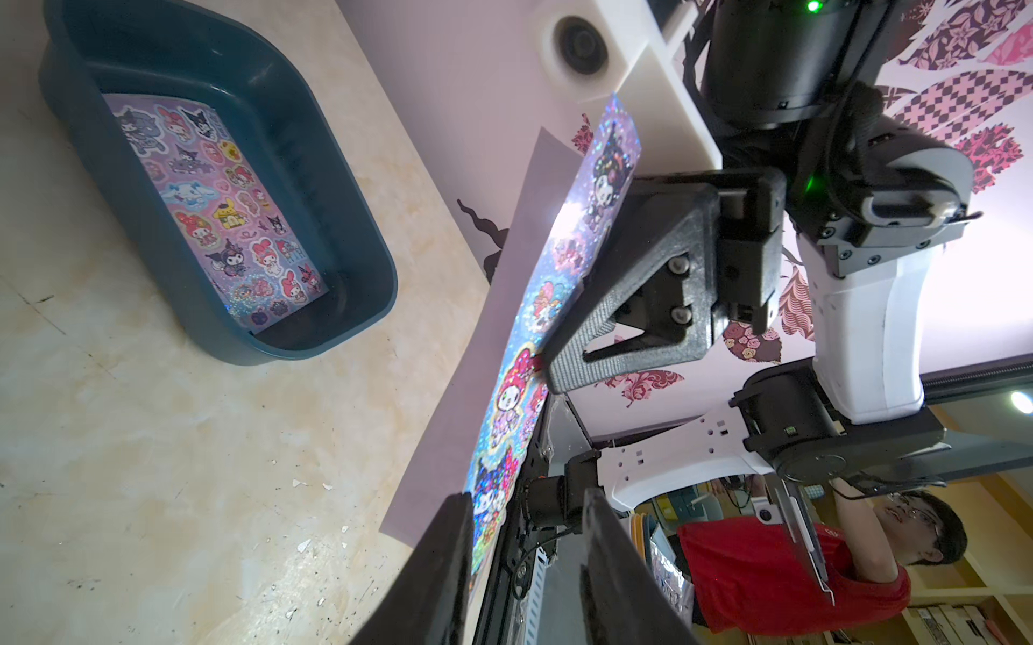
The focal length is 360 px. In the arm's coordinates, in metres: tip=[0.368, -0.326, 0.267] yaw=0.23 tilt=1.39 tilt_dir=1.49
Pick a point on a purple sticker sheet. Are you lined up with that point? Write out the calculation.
Purple sticker sheet: pixel (253, 258)
Where the gripper would land if it went straight down: (115, 591)
Offset right in the image ≈ -0.040 m, ignoring height (the point only appears right of the landing spot because of the viewpoint)
Offset up in the image ≈ 0.199 m
Image right, in the arm's axes = (cos(yaw), sin(yaw)) = (cos(0.23), sin(0.23)) = (0.974, 0.228)
Image up, in the arm's axes = (-sin(yaw), cos(yaw)) = (-0.228, 0.974)
Move = offset right × image right + offset up × image up = -0.040 × (0.974, 0.228) + 0.199 × (-0.228, 0.974) = (-0.084, 0.185) m
New position = tip + move = (0.368, -0.326) + (-0.084, 0.185) = (0.284, -0.141) m
Distance to move = √((-0.084)² + 0.185²) = 0.203 m
Lined up (within 0.02 m)? 0.203 ≥ 0.02, so no
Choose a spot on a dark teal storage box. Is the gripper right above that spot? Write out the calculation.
Dark teal storage box: pixel (163, 48)
Where the gripper would land if it went straight down: (115, 591)
Offset right in the image ≈ -0.163 m, ignoring height (the point only appears right of the landing spot because of the viewpoint)
Offset up in the image ≈ 0.286 m
Image right, in the arm's axes = (cos(yaw), sin(yaw)) = (cos(0.23), sin(0.23)) = (0.974, 0.228)
Image up, in the arm's axes = (-sin(yaw), cos(yaw)) = (-0.228, 0.974)
Move = offset right × image right + offset up × image up = -0.163 × (0.974, 0.228) + 0.286 × (-0.228, 0.974) = (-0.224, 0.241) m
New position = tip + move = (0.368, -0.326) + (-0.224, 0.241) = (0.144, -0.085) m
Distance to move = √((-0.224)² + 0.241²) = 0.329 m
Lined up (within 0.02 m)? 0.329 ≥ 0.02, so no
